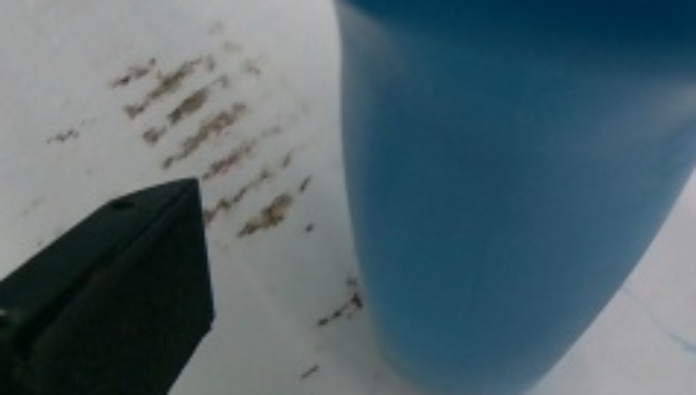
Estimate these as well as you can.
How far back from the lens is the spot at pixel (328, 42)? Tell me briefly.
Roughly 0.204 m from the viewpoint.

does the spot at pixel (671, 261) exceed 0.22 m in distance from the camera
nope

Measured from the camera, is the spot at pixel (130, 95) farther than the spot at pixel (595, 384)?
yep

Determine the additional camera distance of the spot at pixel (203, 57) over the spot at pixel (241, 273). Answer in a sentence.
It's 0.030 m farther away.

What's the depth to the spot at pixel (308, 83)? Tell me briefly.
Roughly 0.198 m from the viewpoint.

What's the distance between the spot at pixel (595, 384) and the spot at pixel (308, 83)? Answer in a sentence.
The distance is about 0.119 m.

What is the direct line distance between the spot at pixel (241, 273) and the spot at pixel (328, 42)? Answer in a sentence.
The distance is about 0.078 m.

